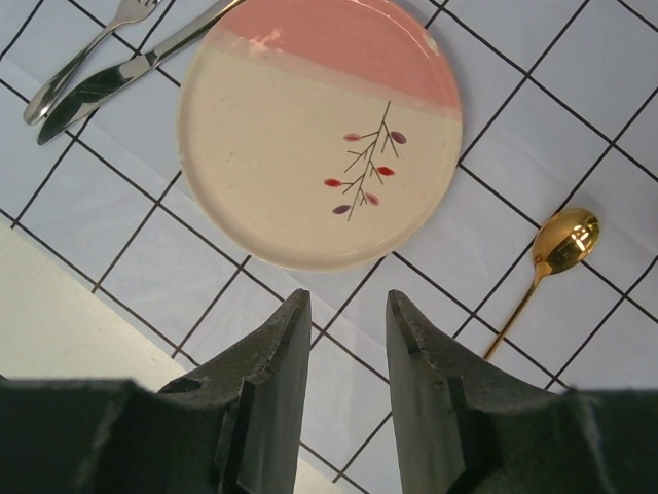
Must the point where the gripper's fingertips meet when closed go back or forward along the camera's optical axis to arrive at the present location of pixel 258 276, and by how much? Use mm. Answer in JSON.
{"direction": "forward", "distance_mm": 200}

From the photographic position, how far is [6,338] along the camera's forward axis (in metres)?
0.371

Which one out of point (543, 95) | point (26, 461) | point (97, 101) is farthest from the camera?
point (97, 101)

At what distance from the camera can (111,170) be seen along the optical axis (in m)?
0.354

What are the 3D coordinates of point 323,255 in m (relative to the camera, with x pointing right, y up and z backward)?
(-0.004, -0.007, -0.337)

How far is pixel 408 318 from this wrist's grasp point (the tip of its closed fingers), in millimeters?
41

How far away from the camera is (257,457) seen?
62 mm

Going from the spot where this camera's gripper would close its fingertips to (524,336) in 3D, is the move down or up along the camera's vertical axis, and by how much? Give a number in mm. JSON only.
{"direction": "down", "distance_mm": 52}

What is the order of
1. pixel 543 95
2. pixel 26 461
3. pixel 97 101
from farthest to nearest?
pixel 97 101
pixel 543 95
pixel 26 461

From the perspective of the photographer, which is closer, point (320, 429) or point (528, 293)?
point (528, 293)

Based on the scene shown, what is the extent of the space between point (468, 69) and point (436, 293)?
6.70 inches

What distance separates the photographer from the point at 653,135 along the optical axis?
1.034 ft

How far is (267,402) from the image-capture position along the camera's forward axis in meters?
0.068

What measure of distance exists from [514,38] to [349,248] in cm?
19.9

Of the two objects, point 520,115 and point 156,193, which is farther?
point 156,193

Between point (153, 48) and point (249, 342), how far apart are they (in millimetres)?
323

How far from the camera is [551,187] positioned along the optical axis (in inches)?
12.77

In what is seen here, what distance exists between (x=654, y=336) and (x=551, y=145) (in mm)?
167

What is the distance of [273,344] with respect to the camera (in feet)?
0.311

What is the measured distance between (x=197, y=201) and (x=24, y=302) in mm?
171

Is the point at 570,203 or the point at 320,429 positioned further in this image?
the point at 320,429

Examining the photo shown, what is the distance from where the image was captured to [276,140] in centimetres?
33.4

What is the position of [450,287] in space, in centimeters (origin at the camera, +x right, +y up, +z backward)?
(9.4, -3.1, -33.6)

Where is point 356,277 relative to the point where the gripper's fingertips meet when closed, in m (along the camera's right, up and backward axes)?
(0.015, -0.007, -0.193)

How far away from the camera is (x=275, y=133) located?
33.4 centimetres

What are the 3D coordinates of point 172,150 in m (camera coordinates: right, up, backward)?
(-0.121, 0.074, -0.349)

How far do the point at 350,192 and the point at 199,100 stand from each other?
0.132 metres
